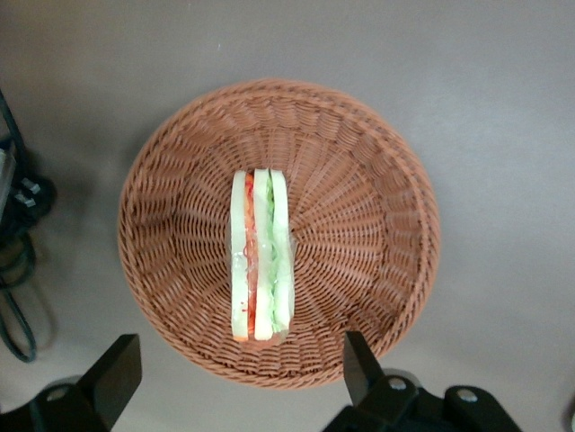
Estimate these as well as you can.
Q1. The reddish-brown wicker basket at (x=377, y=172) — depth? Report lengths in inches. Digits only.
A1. 12.6

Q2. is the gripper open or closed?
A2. it's open

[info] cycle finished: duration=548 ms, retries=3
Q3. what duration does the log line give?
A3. the log line gives a duration of 548 ms.

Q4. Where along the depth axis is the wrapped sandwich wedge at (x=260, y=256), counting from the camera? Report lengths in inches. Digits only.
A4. 11.0

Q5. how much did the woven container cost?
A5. i can't tell its price from the photo.

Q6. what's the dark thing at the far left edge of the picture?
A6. it's a black object with a looped black cable, but i can't tell exactly what it is.

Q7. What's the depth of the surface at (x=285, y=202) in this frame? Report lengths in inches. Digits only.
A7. 12.1

